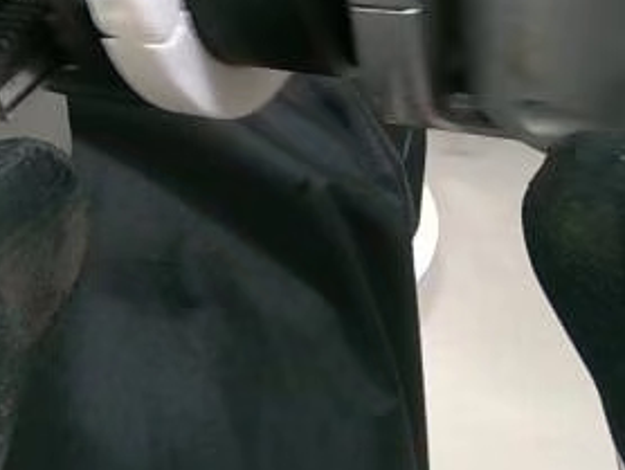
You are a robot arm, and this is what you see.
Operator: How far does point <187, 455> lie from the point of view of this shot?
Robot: 17.4 cm
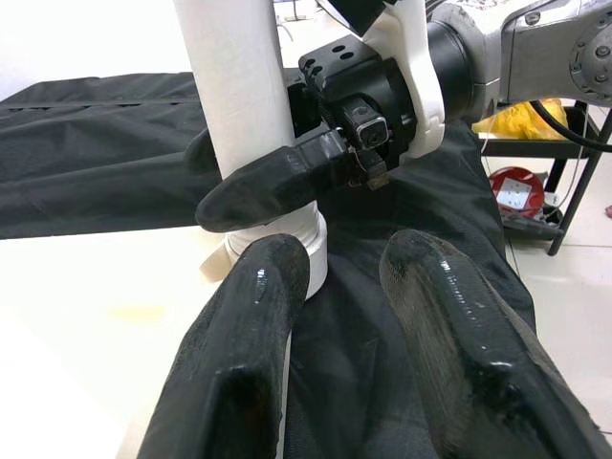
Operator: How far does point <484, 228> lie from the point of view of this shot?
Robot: 23.2 cm
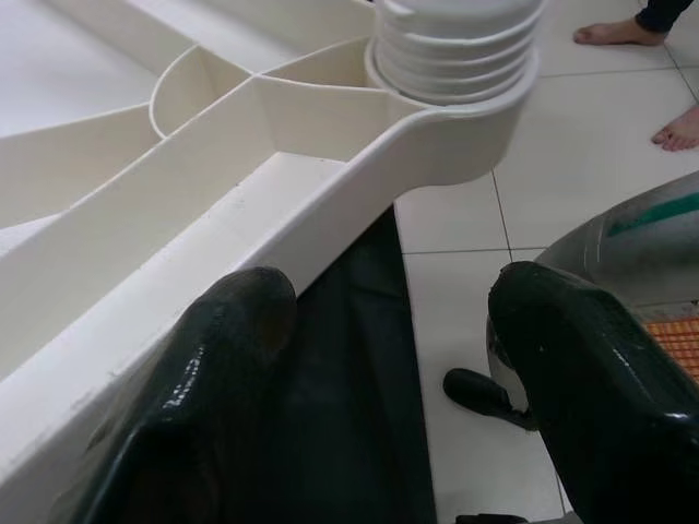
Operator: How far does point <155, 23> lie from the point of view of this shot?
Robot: 19.0 cm
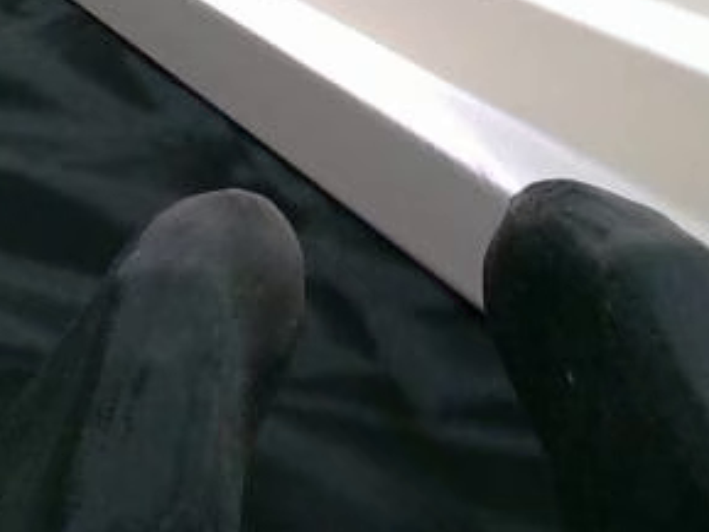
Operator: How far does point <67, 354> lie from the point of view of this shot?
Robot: 6.9 cm
